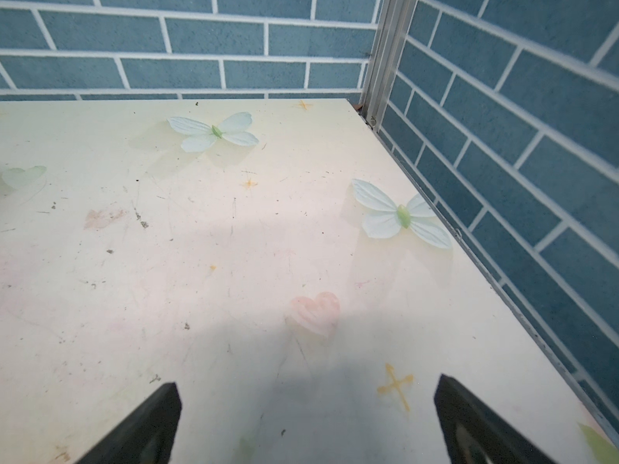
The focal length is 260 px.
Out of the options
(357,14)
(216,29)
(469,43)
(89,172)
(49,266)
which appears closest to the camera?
(49,266)

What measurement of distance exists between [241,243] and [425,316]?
15.8cm

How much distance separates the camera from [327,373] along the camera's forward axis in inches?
6.53

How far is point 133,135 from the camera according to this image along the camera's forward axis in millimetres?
304

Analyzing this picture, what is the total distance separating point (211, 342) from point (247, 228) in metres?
0.098

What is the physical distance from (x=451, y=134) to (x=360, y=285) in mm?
230

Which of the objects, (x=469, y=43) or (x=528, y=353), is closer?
(x=528, y=353)

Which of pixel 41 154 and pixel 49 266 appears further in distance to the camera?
pixel 41 154

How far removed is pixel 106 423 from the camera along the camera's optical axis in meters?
0.133

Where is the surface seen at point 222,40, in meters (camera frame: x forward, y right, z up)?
(0.351, -0.116, 0.236)

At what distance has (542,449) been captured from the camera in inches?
6.15

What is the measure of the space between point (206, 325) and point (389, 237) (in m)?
0.175

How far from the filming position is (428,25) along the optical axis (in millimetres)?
344

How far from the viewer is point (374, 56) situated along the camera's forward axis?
1.364ft

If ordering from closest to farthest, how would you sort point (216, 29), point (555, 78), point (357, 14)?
1. point (555, 78)
2. point (216, 29)
3. point (357, 14)

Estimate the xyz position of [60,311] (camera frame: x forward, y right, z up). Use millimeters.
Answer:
(166, -165, -49)

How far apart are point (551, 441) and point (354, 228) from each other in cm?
18.5

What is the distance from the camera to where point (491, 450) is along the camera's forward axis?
66 millimetres

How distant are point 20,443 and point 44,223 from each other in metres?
0.154

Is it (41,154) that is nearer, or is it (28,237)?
(28,237)

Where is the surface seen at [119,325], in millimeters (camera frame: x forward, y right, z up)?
(166, -124, -58)

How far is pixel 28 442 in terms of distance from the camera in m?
0.124

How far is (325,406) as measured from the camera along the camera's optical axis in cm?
15.4
